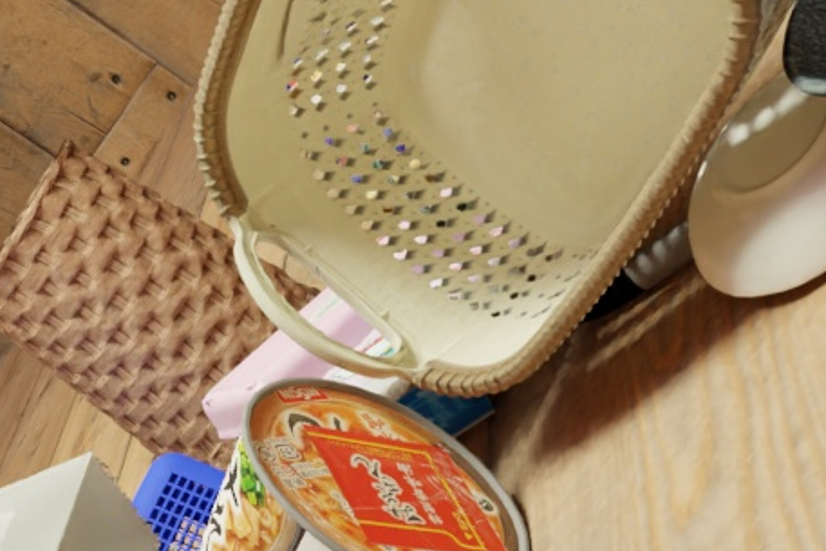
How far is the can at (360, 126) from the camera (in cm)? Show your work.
Edge pixels: (325, 7), (417, 236)
Actual span ≈ 13.9 cm
Apparent span = √((417 - 325)² + (236 - 7)²) = 247 px
Focal length ≈ 1660 px
Distance from the camera = focal length × actual span / apparent span = 1660 × 13.9 / 247 = 93.4 cm
